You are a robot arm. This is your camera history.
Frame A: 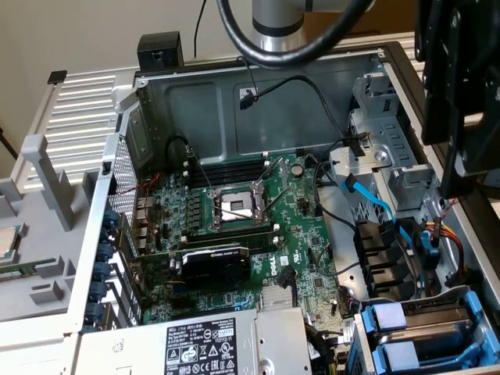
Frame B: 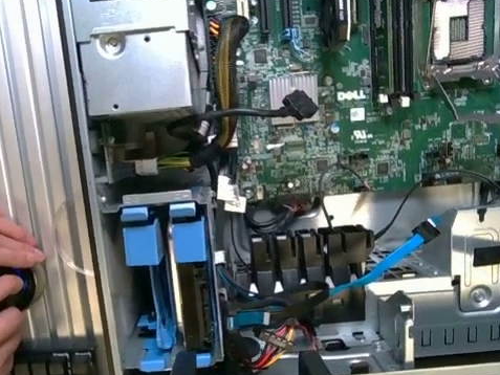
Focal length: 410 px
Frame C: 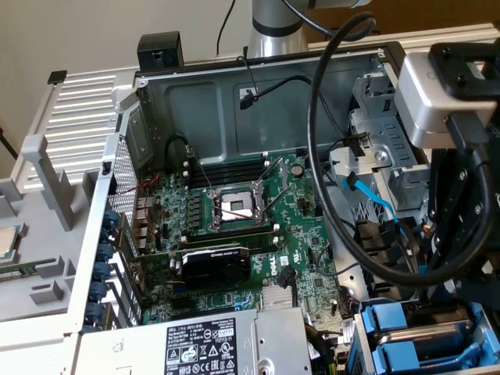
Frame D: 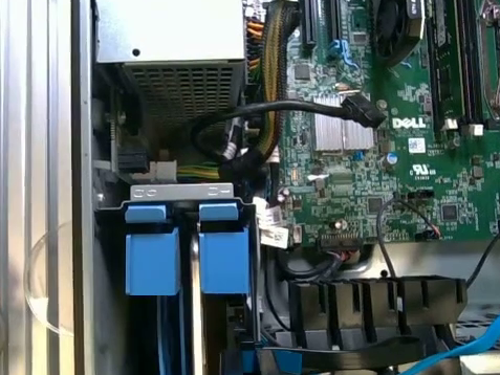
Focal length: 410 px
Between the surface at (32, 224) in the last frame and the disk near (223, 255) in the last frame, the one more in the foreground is the disk near (223, 255) in the last frame.
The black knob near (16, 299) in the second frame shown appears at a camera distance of 0.379 m.
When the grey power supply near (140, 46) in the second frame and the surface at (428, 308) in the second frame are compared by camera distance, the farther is the surface at (428, 308) in the second frame.
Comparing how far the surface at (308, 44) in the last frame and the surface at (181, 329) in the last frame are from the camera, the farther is the surface at (308, 44) in the last frame.
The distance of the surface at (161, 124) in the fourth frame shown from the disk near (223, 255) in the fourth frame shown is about 0.120 m.
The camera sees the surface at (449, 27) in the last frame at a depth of 0.323 m.
